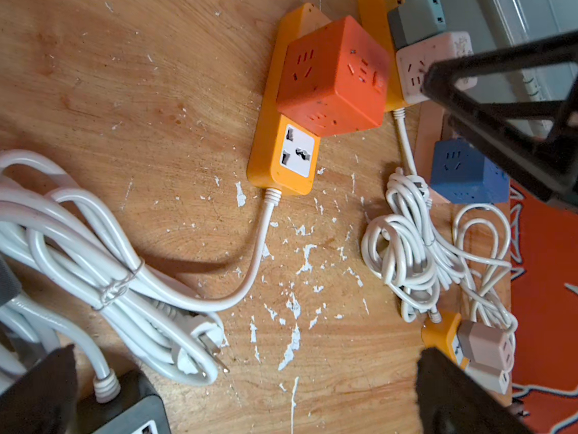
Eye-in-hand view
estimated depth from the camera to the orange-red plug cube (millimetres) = 233
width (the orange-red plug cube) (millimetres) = 77
